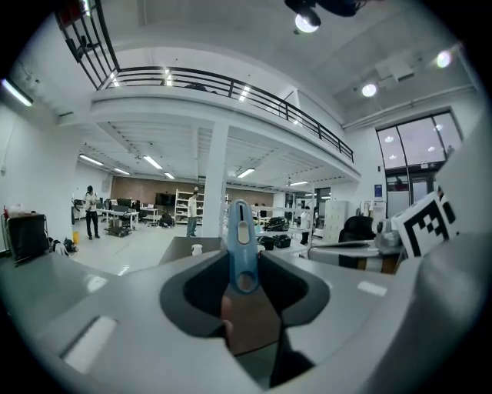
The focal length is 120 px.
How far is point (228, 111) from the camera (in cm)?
148.3
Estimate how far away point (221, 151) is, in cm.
145.5
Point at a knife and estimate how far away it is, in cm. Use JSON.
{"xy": [241, 245], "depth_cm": 10.4}
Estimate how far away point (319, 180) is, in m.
4.916
